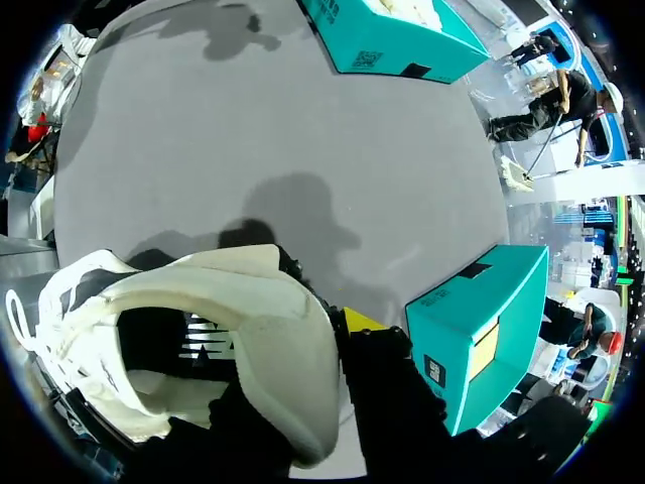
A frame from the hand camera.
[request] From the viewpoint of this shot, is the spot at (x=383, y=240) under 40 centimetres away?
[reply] yes
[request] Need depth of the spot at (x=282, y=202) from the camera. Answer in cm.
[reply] 26 centimetres
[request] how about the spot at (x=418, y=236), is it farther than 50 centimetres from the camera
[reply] no
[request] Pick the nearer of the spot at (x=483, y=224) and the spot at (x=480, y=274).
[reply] the spot at (x=480, y=274)
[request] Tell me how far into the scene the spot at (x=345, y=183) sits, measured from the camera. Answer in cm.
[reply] 28 centimetres
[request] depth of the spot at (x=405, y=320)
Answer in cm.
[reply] 31 centimetres
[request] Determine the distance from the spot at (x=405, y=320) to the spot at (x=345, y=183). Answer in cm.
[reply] 24 centimetres
